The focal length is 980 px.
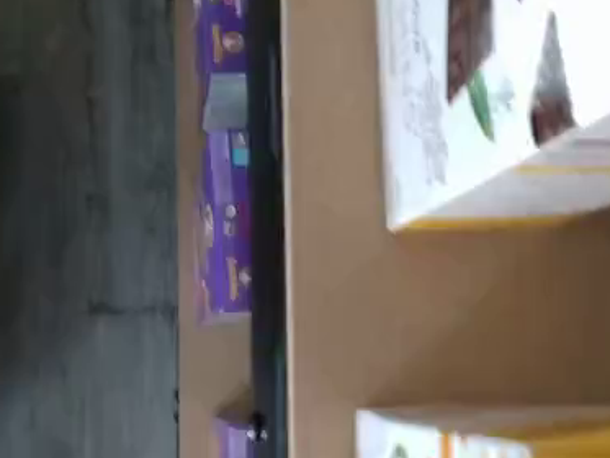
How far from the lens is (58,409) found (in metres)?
0.963

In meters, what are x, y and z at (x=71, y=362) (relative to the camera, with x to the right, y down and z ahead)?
(-0.225, 0.128, 0.972)

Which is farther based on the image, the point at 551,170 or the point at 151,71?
the point at 151,71

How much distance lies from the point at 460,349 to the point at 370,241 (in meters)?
0.041

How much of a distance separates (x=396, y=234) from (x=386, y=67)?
4.9 centimetres

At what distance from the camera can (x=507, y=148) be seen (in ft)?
0.625

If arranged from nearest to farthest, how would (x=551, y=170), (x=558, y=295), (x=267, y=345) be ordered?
(x=551, y=170)
(x=558, y=295)
(x=267, y=345)

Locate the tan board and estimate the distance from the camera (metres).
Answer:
[326, 273], 0.283 metres

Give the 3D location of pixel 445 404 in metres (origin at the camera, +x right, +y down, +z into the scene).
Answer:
(0.038, 0.048, 0.268)

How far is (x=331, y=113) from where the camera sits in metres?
0.291

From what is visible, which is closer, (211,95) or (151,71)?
(211,95)

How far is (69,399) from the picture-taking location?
96.6cm

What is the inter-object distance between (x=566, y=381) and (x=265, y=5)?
6.02 inches

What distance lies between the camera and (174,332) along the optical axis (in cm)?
99.2

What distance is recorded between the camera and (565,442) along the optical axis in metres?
0.151

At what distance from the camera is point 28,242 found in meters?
0.982

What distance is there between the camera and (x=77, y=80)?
3.327 ft

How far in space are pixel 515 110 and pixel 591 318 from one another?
0.127 metres
